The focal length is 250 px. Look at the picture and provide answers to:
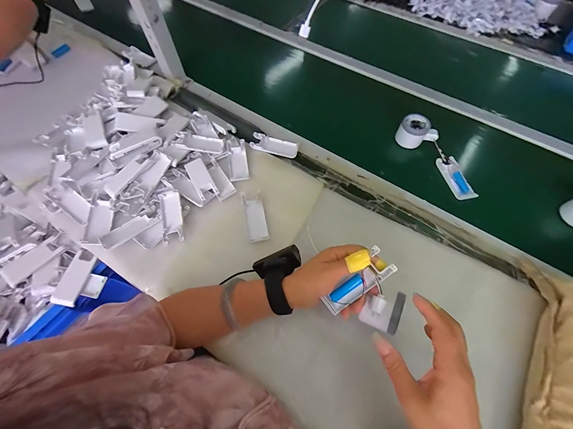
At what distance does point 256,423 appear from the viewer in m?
0.255

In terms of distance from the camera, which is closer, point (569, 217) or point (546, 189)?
point (569, 217)

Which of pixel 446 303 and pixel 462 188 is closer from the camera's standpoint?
pixel 446 303

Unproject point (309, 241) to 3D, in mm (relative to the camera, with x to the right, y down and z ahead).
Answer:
(44, 51, 464)

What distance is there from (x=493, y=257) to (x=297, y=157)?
415 millimetres

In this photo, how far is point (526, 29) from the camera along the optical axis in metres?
0.785

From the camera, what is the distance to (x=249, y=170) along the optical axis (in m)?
0.504

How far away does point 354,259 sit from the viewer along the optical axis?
308mm

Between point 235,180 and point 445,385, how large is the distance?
0.433 meters

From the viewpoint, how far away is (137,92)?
57.3cm

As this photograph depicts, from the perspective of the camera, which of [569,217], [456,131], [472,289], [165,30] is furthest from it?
[456,131]

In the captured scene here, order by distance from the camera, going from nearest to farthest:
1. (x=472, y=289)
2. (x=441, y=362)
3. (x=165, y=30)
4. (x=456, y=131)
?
(x=441, y=362) < (x=472, y=289) < (x=165, y=30) < (x=456, y=131)

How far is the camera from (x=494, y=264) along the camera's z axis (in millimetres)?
439

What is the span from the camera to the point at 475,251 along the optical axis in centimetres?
45.2

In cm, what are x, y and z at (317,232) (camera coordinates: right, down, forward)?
(5.9, 3.5, 47.1)

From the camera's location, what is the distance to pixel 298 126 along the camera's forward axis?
2.404 feet

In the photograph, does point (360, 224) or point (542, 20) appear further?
point (542, 20)

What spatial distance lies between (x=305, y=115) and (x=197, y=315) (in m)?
0.601

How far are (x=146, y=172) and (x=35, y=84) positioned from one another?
51.6 centimetres

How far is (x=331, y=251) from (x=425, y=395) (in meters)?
0.171

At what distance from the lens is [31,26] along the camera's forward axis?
569mm

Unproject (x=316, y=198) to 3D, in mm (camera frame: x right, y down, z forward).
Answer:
(60, -32, 493)

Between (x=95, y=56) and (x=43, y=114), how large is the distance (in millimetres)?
232
